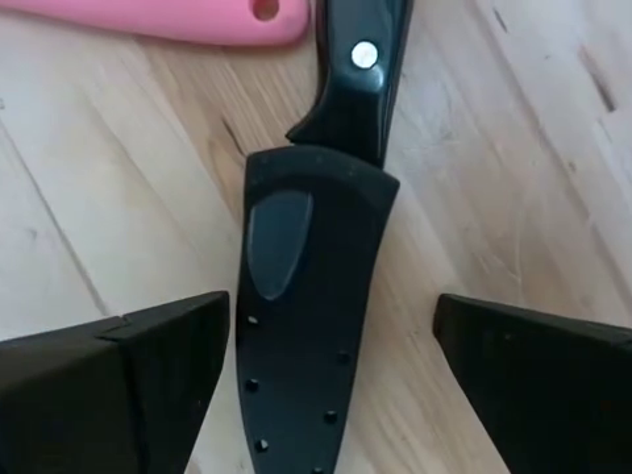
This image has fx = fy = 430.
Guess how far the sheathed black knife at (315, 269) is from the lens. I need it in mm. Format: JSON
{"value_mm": 95}
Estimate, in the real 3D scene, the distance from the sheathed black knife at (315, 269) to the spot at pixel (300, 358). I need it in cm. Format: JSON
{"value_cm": 2.1}
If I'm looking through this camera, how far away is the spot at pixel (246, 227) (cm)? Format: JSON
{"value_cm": 9.5}
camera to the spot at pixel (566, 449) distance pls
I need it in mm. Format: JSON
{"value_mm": 68}
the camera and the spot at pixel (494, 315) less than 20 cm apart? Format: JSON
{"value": true}
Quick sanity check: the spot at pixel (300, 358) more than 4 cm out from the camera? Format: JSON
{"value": true}
